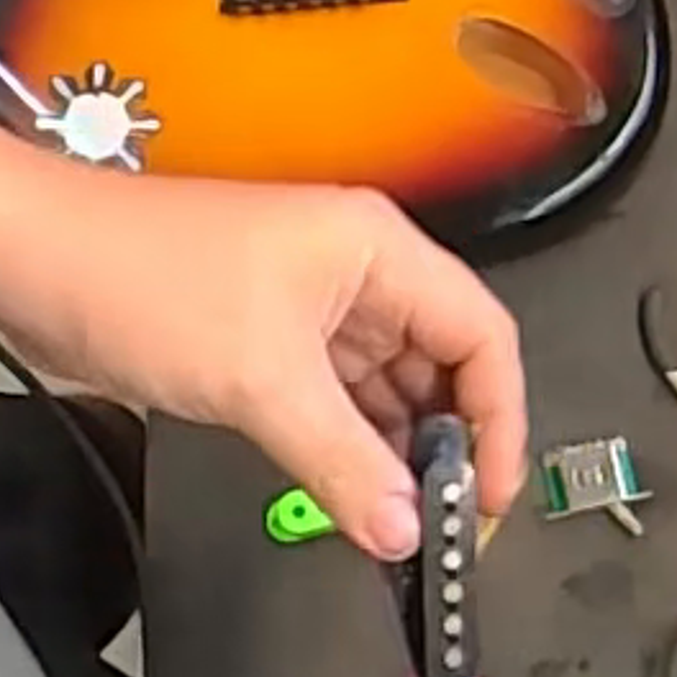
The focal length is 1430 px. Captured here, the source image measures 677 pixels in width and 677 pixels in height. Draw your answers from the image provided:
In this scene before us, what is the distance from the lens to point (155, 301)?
0.376m

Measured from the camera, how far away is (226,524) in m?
0.623

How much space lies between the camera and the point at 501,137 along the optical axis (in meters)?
0.612

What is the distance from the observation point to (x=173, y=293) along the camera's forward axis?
37.6 cm

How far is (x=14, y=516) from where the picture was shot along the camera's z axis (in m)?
0.608

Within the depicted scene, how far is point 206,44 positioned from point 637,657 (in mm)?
321

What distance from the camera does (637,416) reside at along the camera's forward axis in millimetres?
606

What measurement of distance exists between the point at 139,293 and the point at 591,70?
296 mm

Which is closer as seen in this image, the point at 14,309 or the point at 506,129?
the point at 14,309

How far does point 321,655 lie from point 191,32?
274 mm

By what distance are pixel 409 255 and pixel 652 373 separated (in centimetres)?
24.7

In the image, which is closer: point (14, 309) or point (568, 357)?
point (14, 309)

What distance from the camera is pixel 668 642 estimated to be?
579mm

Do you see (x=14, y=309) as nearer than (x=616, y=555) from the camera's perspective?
Yes

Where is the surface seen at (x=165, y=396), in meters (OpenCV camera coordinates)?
(-0.045, 0.015, 0.381)

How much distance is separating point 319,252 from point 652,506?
0.264 meters

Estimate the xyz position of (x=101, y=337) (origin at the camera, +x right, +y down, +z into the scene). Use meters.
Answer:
(-0.060, -0.001, 0.377)

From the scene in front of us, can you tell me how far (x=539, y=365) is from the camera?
62.6 cm

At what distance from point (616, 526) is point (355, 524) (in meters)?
0.230

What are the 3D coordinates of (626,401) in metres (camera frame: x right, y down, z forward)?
(0.124, 0.027, 0.609)

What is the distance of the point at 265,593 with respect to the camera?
0.615 meters
